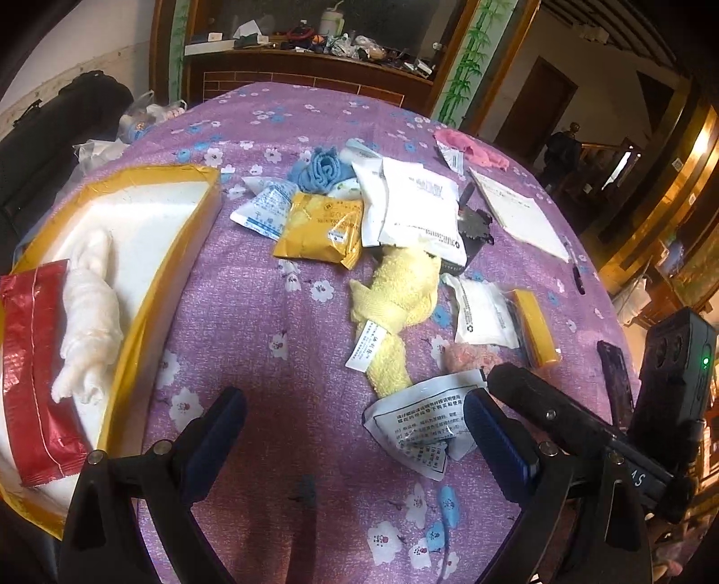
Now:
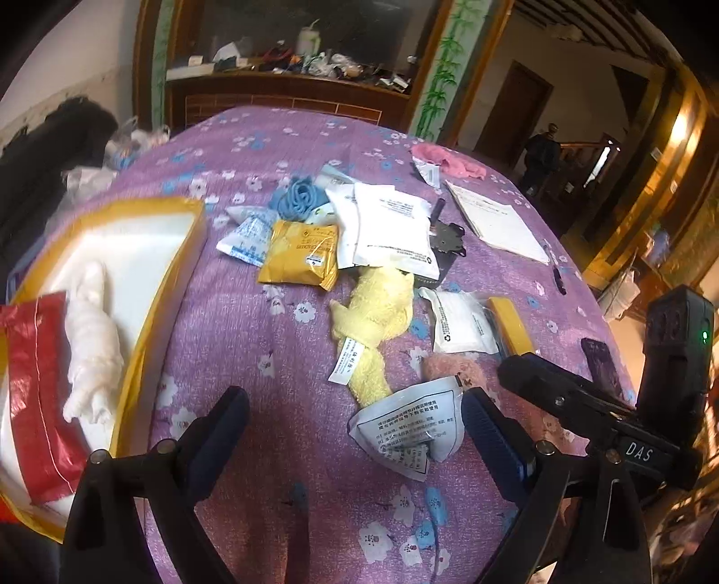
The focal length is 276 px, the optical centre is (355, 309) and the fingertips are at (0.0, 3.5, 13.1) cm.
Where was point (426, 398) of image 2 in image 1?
[450, 392]
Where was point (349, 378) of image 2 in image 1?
[368, 365]
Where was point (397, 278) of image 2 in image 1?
[424, 261]
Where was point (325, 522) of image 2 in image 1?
[335, 522]
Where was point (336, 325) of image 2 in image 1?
[356, 306]
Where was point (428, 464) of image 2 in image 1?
[446, 463]
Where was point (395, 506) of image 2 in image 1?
[408, 506]
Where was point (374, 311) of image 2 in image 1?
[399, 293]
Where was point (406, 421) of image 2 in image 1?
[427, 416]
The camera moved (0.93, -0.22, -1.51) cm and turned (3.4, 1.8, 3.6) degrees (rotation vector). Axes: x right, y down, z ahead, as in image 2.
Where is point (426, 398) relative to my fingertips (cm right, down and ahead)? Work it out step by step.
Same point in image 1: (450, 392)
Lens distortion: too large to triangulate
Depth by eye ≈ 16.2 cm
Right of the camera ≈ 4.5 cm
Down from the camera ≈ 5.5 cm
From the fingertips = (right, down, depth) - fingertips = (4.5, 5.5, 16.2) - (0.0, 3.5, 13.1) = (4.5, 2.0, 3.1) cm
Between the fingers? no
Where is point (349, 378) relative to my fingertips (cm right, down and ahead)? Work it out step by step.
Same point in image 1: (368, 365)
Lens distortion: small
With the camera's turn undone = (368, 365) rotated by (-3.4, -1.8, -3.6) degrees = (363, 382)
Parallax in x = 363 - 349 = 14 px
Pixels from centre = 363 - 355 = 8 px
Depth = (focal length × move right - pixels from centre × move ahead) / parallax = (276 × 0.93 - 8 × (-1.51)) / 14 = (256.68 - (-12.08)) / 14 = 268.76 / 14 = 19.2 cm
Right of the camera = (x - centre x) × depth / focal length = (349 - 355) × 19.2 / 276 = -0.4 cm
Down from the camera = (y - centre y) × depth / focal length = (378 - 309) × 19.2 / 276 = 4.8 cm
From the fingertips = (right, down, depth) - fingertips = (-0.4, 4.8, 19.2) - (0.0, 3.5, 13.1) = (-0.4, 1.3, 6.1) cm
Between the fingers? no
